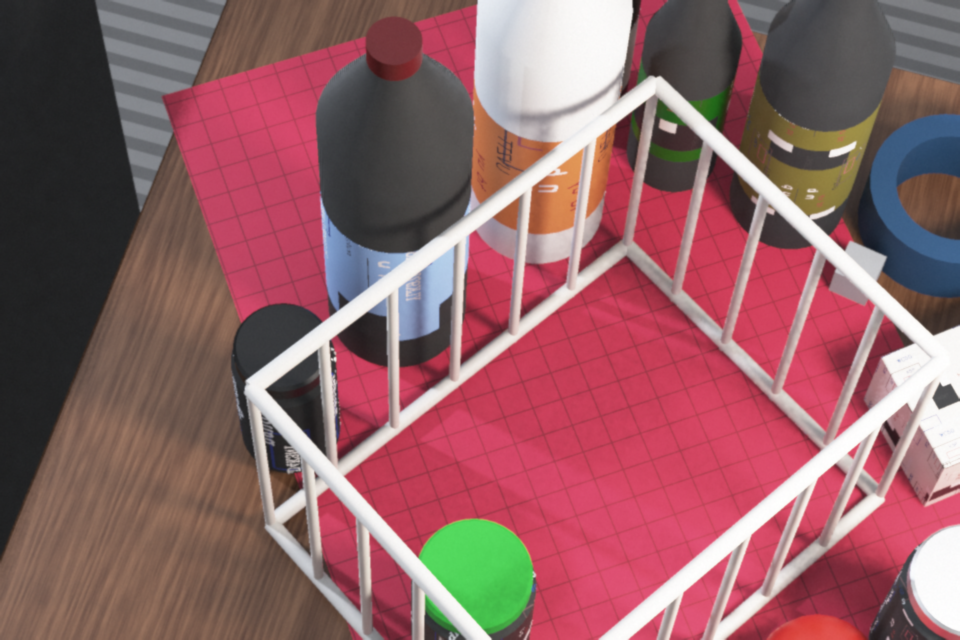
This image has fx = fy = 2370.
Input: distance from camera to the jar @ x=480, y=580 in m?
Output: 1.33m
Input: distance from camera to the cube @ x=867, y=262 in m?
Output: 1.52m
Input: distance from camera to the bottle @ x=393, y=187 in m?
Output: 1.29m
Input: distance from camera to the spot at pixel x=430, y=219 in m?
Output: 1.34m
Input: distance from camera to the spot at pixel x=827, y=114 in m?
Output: 1.40m
